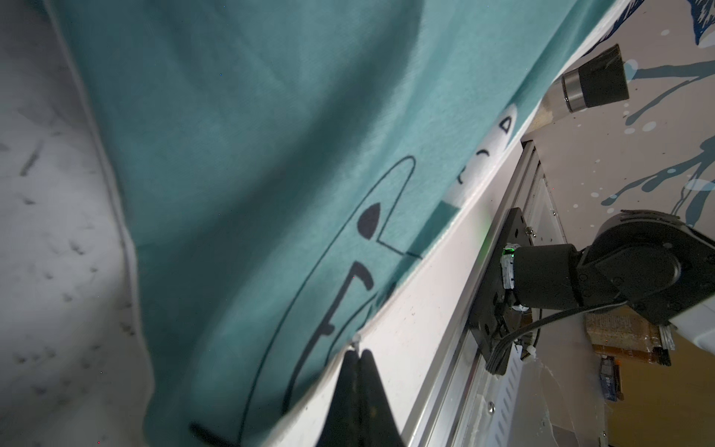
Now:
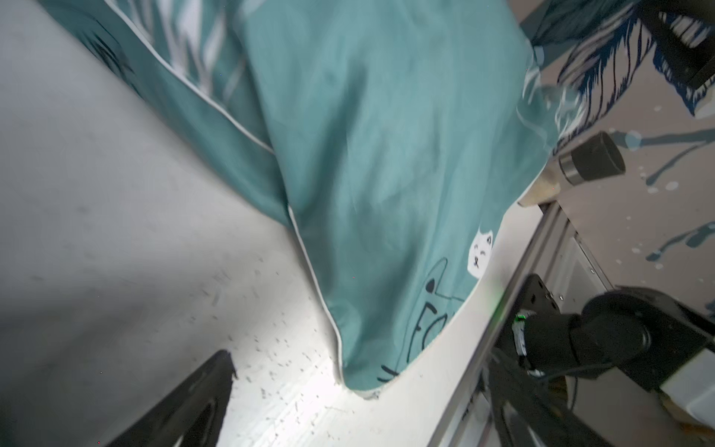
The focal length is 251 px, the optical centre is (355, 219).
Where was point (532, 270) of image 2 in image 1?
[513, 205]
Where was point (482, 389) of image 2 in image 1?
[471, 328]
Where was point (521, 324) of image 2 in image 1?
[510, 257]
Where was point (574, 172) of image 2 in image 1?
[578, 94]
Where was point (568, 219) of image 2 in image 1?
[539, 161]
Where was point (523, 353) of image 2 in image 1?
[510, 287]
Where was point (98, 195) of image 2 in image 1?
out of view
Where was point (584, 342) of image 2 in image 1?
[593, 273]
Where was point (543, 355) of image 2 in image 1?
[536, 289]
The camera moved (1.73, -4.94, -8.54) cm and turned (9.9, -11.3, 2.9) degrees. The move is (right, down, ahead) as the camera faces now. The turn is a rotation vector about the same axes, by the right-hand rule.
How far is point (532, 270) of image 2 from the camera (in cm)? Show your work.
Same point in image 1: (513, 205)
Lens distortion: small
Without the rotation = (513, 205) rotated by (-9.9, 11.3, -2.9) degrees = (594, 239)
Shift in x = 594 - 532 = 62 px
Pixels from centre = 594 - 355 = 239 px
Depth = (focal length * move right - pixels from centre * move ahead) / shift = (251 * 1.73 - 239 * (-8.54)) / 62 = (434.23 - (-2041.06)) / 62 = 2475.29 / 62 = 39.9 cm
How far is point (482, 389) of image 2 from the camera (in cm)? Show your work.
Same point in image 1: (471, 328)
Lens distortion: small, but non-square pixels can throw off triangulation
Estimated depth ≈ 27.2 cm
